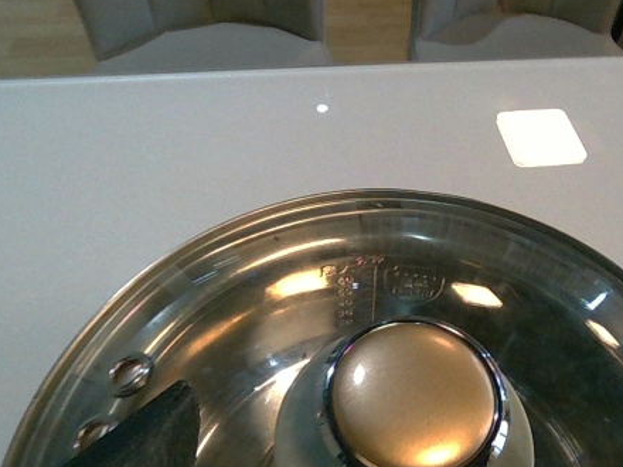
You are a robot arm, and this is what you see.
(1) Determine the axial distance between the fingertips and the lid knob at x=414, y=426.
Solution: ~1.2 centimeters
